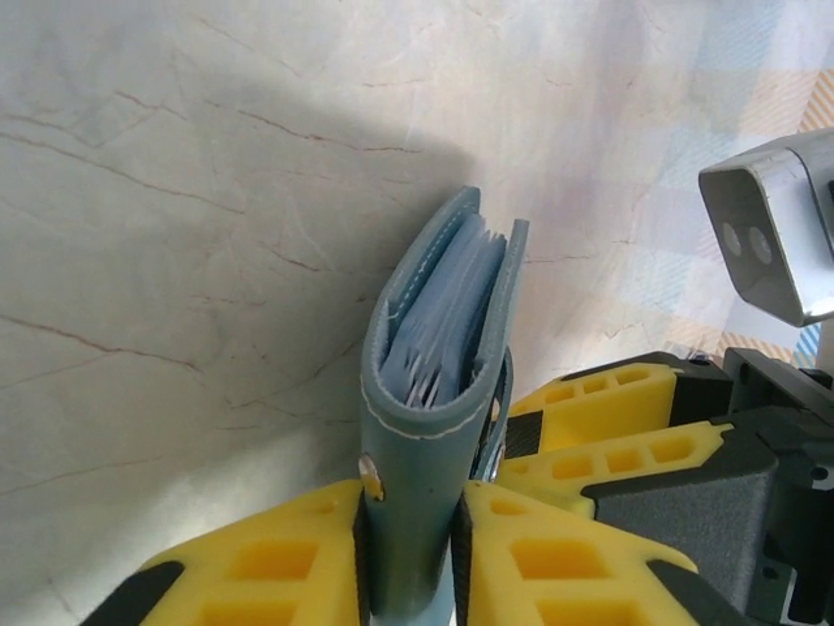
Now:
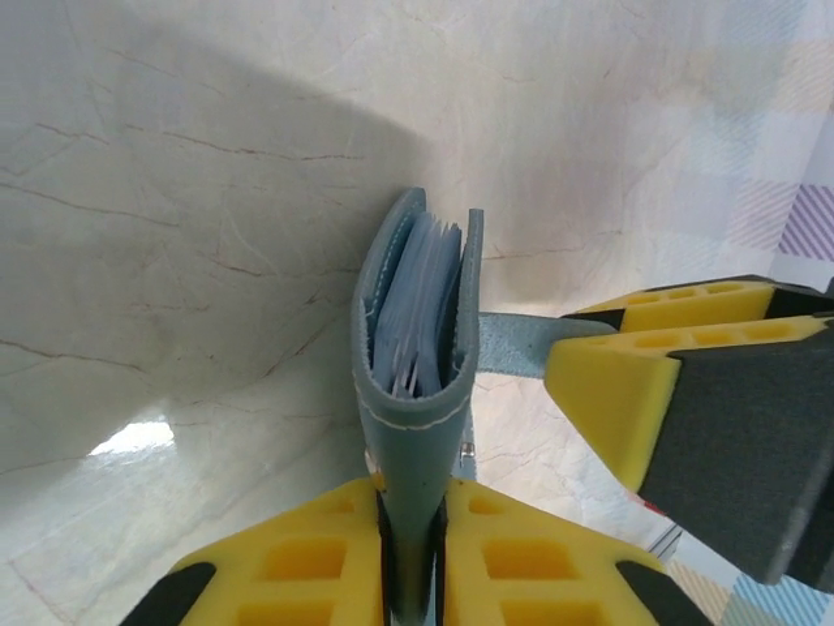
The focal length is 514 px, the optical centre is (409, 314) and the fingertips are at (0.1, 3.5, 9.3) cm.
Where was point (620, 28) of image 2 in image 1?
[645, 39]
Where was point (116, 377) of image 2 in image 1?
[170, 375]
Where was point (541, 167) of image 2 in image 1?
[569, 174]
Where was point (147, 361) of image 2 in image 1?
[202, 359]
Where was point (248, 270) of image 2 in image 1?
[305, 264]
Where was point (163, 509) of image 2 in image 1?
[205, 520]
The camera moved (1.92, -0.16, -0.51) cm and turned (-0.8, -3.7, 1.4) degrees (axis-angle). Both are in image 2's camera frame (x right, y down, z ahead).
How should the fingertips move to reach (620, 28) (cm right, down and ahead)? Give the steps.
Match in image 1: (645, 39)
Lens distortion: small
Without the rotation = (645, 39) rotated by (0.8, 3.7, -1.4) degrees = (681, 14)
Disparity in x = 681 - 620 = 61 px
Pixels from centre = 681 - 409 = 272 px
Depth = (focal length * move right - pixels from centre * move ahead) / disparity = (514 * 1.92 - 272 * (-0.51)) / 61 = (986.88 - (-138.72)) / 61 = 1125.6 / 61 = 18.5 cm
Right of the camera ~ 7.7 cm
Down from the camera ~ -10.5 cm
From the fingertips = (right, down, depth) - fingertips = (7.7, -10.5, 18.5) - (0.1, 3.5, 9.3) = (7.6, -14.0, 9.2) cm
Between the fingers? no
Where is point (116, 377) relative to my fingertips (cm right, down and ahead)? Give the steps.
Match in image 1: (170, 375)
Lens distortion: small
Without the rotation = (170, 375) rotated by (0.8, 3.7, -1.4) degrees = (211, 371)
Disparity in x = 211 - 116 = 95 px
Pixels from centre = 211 - 409 = -198 px
Depth = (focal length * move right - pixels from centre * move ahead) / disparity = (514 * 1.92 - (-198) * (-0.51)) / 95 = (986.88 - 100.98) / 95 = 885.9 / 95 = 9.3 cm
Right of the camera = (x - centre x) * depth / focal length = (116 - 409) * 9.3 / 514 = -5.3 cm
Down from the camera = (y - centre y) * depth / focal length = (377 - 314) * 9.3 / 514 = 1.1 cm
From the fingertips = (right, down, depth) - fingertips = (-5.3, 1.1, 9.3) - (0.1, 3.5, 9.3) = (-5.4, -2.4, 0.0) cm
Between the fingers? no
